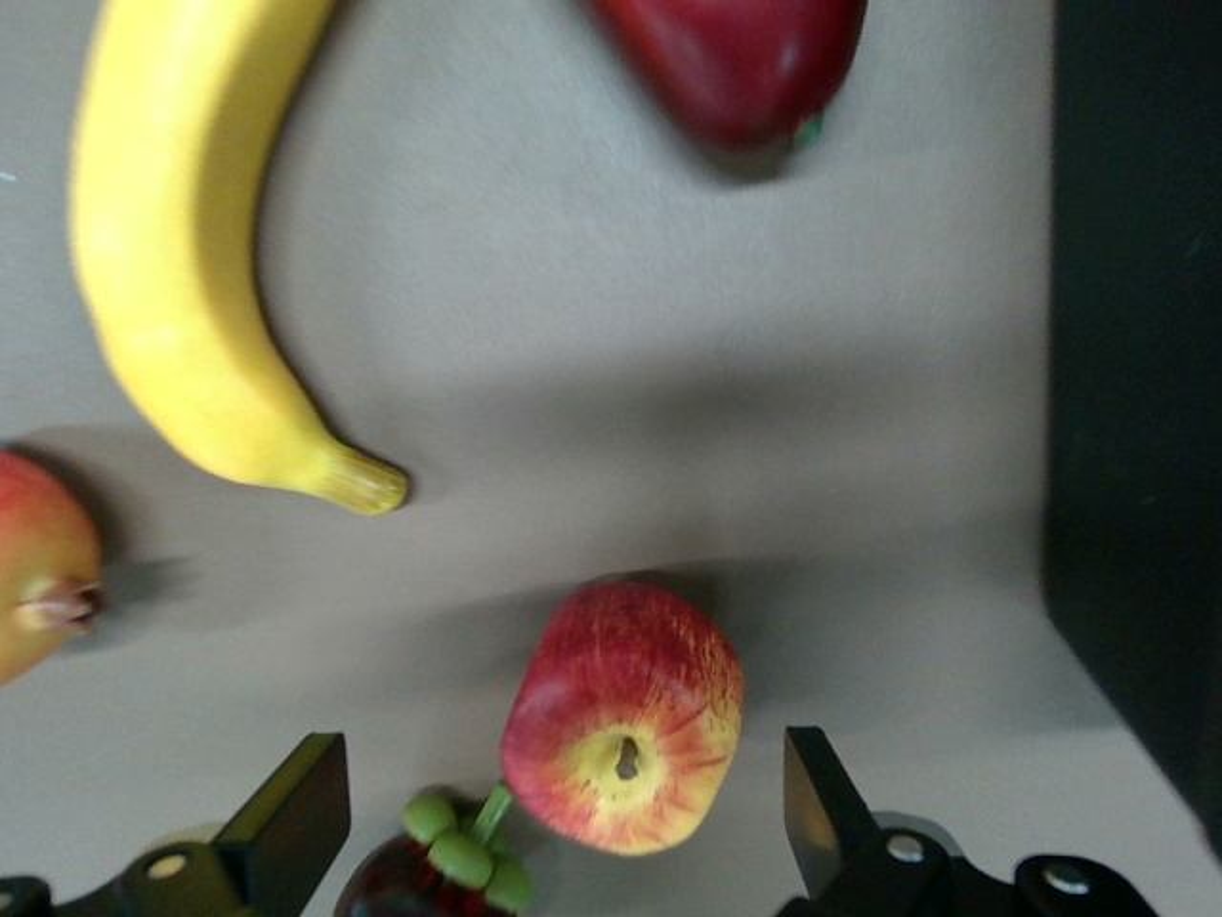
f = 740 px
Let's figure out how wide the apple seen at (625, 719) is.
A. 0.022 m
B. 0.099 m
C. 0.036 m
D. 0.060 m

D. 0.060 m

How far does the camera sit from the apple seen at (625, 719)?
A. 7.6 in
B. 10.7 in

A. 7.6 in

